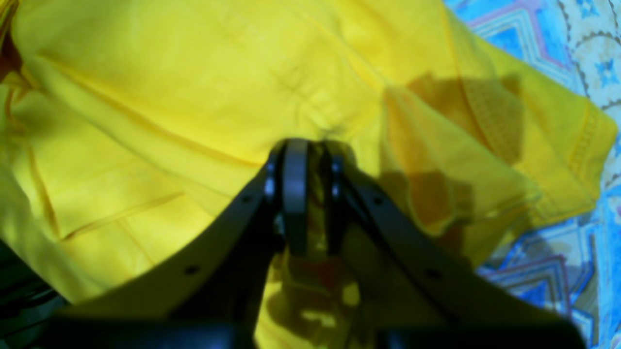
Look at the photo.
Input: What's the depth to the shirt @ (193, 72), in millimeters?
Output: 111 mm
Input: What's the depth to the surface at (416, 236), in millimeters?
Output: 69 mm
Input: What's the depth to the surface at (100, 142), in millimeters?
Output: 123 mm
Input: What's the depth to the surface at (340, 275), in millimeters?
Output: 110 mm
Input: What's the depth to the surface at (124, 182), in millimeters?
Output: 121 mm
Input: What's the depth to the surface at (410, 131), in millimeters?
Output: 101 mm
